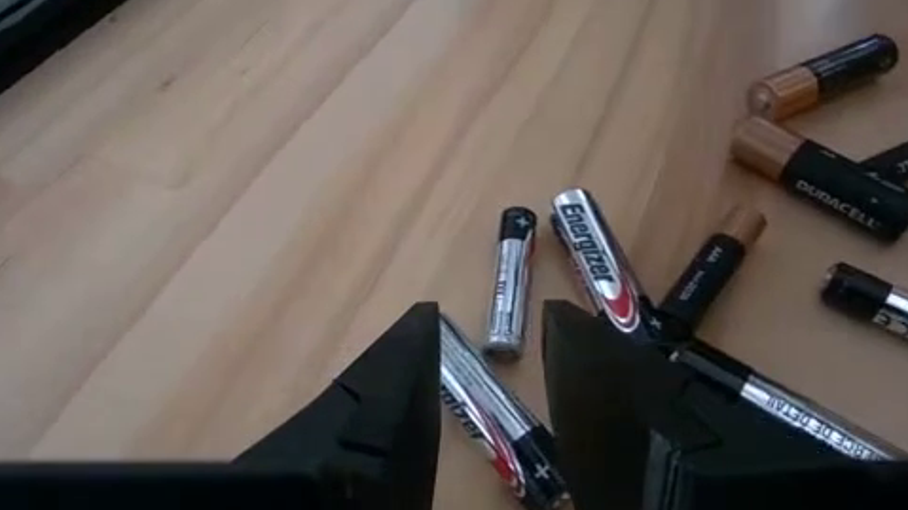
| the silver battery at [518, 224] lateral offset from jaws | 1.4 cm to the right. |
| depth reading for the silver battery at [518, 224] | 16.6 cm. |
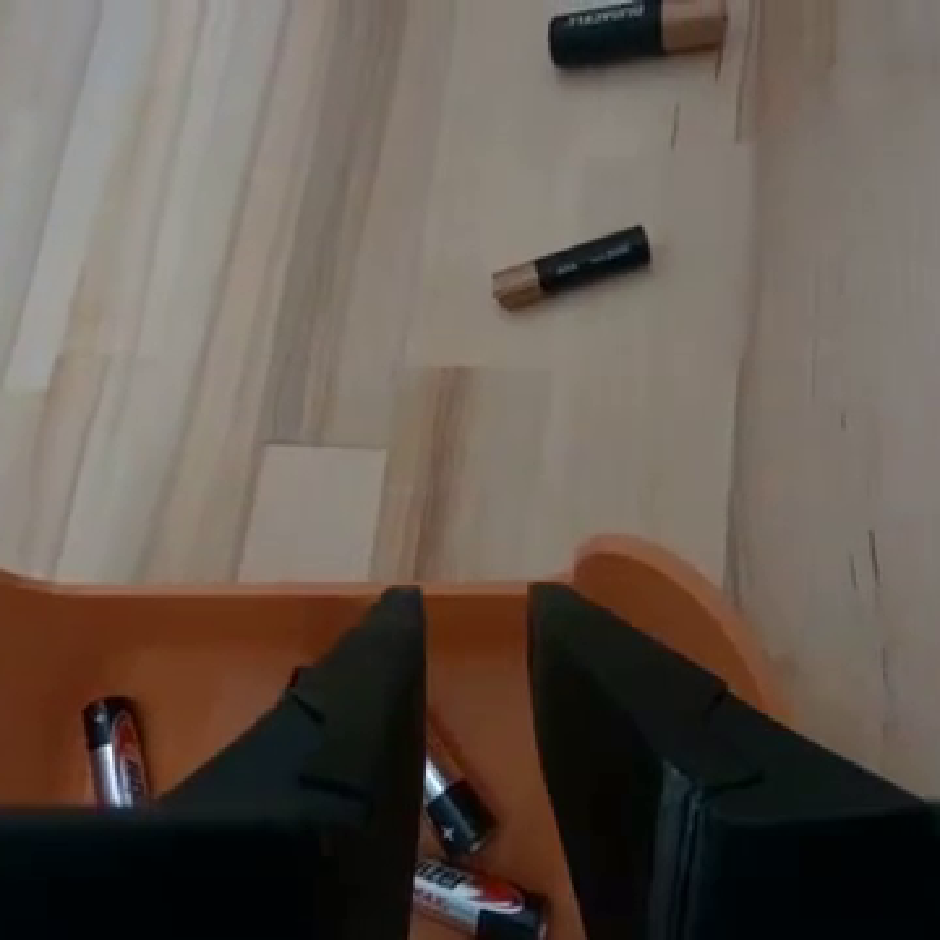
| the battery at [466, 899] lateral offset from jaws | 0.8 cm to the right. |
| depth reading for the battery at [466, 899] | 19.2 cm. |
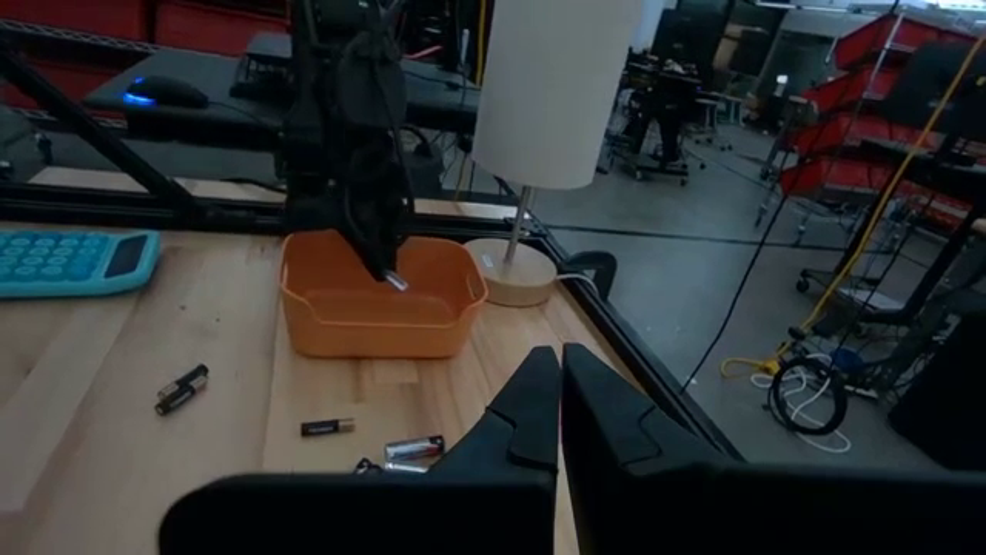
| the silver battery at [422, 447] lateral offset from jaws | 7.3 cm to the left. |
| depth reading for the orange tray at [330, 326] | 48.3 cm. |
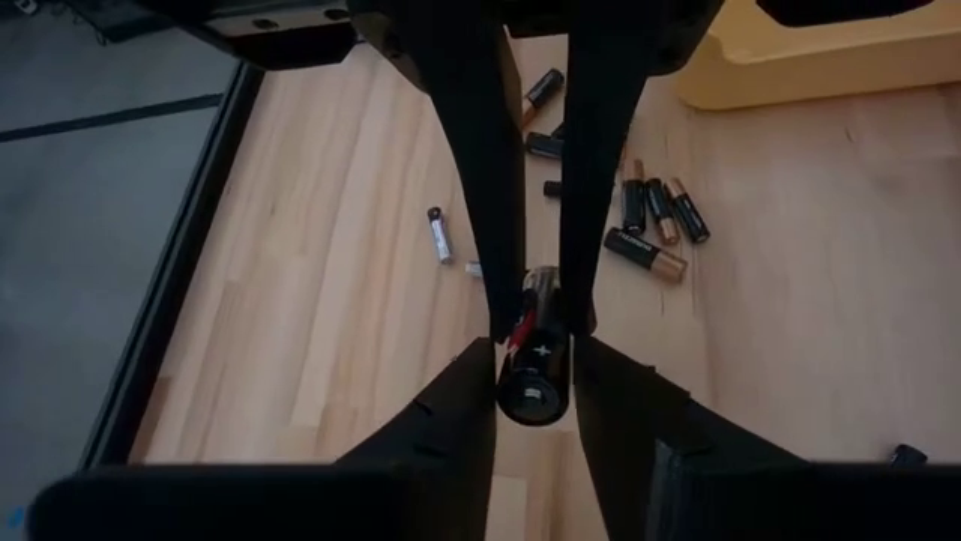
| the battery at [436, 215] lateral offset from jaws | 4.4 cm to the left. |
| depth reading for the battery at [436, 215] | 34.0 cm. |
